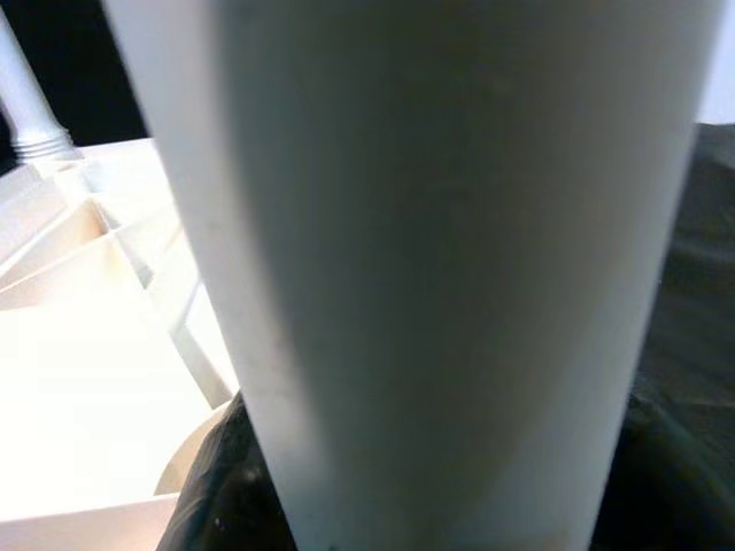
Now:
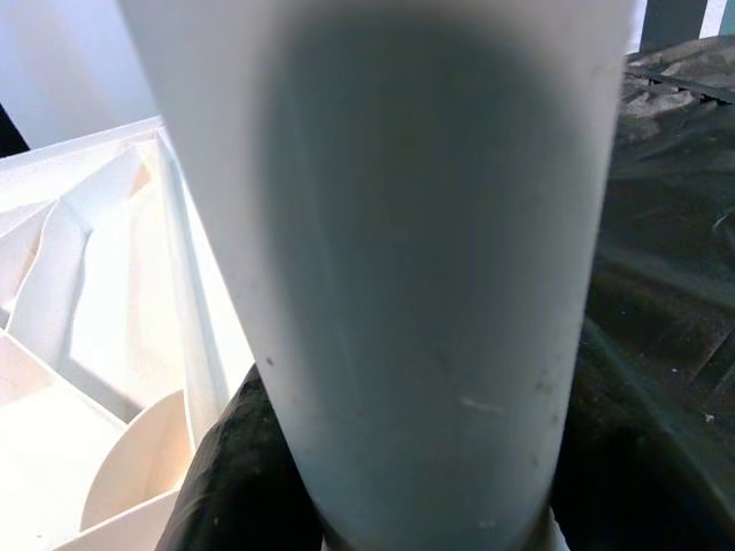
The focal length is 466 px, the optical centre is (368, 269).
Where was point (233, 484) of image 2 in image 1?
on the gripper
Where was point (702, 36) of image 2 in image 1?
out of view
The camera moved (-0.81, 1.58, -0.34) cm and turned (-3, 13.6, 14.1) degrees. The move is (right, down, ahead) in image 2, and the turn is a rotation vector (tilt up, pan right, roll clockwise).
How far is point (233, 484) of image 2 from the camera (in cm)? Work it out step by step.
In image 1: it moves with the camera, so can't triangulate
Estimated depth ~ 5.6 cm
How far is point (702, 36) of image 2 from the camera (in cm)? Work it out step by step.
In image 1: out of view, so can't triangulate
Estimated depth ~ 45.8 cm
